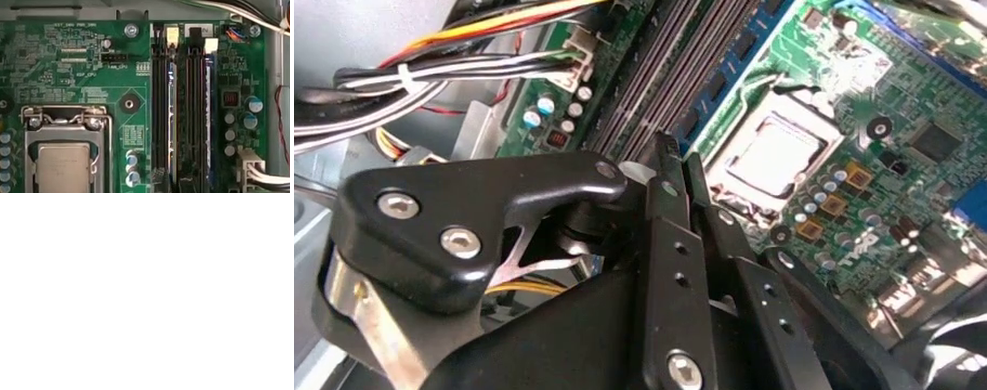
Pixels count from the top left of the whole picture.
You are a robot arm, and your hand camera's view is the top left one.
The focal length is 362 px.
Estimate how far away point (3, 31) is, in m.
0.214
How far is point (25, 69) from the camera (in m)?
0.213
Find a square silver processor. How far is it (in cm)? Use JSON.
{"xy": [63, 171], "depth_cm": 20.6}
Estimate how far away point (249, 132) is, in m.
0.206
